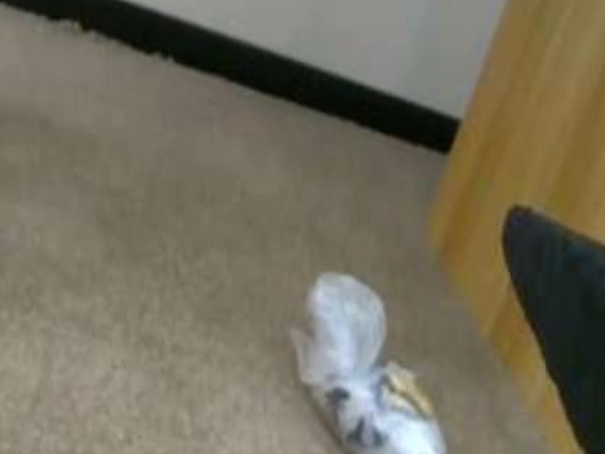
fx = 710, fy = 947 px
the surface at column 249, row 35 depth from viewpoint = 113.7cm.
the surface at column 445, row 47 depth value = 123.1cm.
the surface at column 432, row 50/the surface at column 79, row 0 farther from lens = The surface at column 432, row 50.
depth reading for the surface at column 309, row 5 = 114.5cm.
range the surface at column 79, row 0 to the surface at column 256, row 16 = 27.9cm.
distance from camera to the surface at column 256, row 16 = 113.0cm.
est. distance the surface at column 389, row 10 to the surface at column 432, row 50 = 9.5cm.
